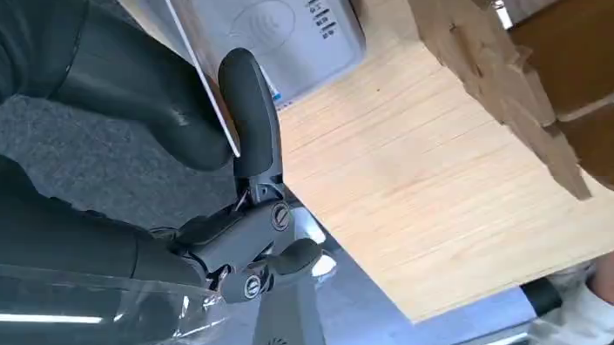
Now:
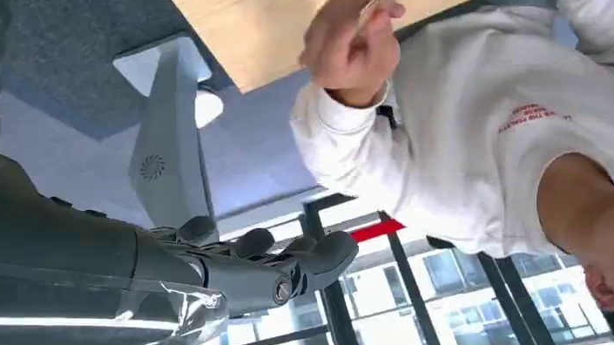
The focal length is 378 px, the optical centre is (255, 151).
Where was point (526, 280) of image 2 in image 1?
out of view
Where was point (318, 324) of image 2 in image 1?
out of view
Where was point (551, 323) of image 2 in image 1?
out of view
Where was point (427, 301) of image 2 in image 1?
out of view
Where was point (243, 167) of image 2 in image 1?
[358, 328]
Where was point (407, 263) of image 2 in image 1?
out of view
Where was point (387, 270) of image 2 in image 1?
out of view
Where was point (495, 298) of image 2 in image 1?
out of view
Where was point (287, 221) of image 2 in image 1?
out of view
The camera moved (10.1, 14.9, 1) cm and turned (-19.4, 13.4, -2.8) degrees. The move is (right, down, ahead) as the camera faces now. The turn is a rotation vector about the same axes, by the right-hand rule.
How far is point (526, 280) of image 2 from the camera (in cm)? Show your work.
Match in image 1: out of view, so can't triangulate
Depth by eye ≈ 274.5 cm
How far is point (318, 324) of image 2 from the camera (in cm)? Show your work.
Match in image 1: out of view, so can't triangulate
Depth by eye ≈ 310.5 cm
